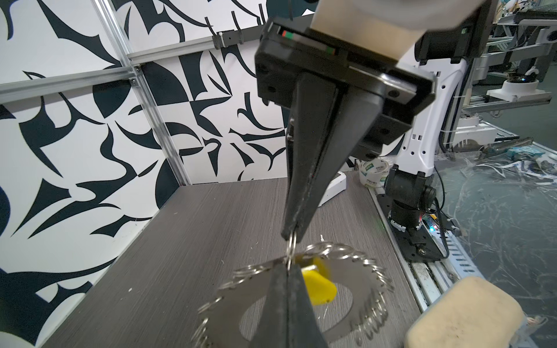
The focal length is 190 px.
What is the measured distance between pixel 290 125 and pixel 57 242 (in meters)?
0.64

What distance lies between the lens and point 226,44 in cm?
57.5

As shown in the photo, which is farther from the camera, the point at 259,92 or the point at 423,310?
the point at 423,310

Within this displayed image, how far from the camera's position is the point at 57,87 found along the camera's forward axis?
0.44 meters

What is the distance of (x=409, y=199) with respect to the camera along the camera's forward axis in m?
0.40

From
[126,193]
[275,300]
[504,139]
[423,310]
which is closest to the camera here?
[275,300]

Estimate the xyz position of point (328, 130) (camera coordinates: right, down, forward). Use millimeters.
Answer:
(22, -17, 100)

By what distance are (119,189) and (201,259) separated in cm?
35.0

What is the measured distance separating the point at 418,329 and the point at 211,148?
755 mm

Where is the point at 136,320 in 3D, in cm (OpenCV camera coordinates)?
(-29.8, 28.7, 38.8)

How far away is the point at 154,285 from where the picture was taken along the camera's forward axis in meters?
0.44

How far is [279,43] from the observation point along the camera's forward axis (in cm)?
9.9

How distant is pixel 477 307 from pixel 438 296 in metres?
0.07

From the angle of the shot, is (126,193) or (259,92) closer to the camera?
(259,92)

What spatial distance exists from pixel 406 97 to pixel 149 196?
0.81 m

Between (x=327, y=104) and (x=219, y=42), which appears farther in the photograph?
(x=219, y=42)

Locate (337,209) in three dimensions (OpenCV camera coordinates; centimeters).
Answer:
(14.7, 11.4, 55.2)

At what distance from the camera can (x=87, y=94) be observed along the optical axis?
0.53 m

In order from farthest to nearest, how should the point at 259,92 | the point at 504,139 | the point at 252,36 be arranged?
the point at 504,139, the point at 252,36, the point at 259,92

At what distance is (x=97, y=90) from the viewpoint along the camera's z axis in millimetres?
552

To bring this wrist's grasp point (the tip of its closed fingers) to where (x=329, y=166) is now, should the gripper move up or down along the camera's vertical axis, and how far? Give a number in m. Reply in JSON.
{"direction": "up", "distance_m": 0.051}

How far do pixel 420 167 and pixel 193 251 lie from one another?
0.56 metres

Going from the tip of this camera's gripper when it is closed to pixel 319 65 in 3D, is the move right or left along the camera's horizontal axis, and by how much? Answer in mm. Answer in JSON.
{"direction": "right", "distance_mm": 18}

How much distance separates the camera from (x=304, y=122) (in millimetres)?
96

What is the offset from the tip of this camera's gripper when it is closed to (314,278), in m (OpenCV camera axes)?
(0.017, 0.008, 0.015)

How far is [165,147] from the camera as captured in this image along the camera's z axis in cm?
76.6

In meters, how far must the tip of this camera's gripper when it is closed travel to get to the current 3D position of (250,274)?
0.03
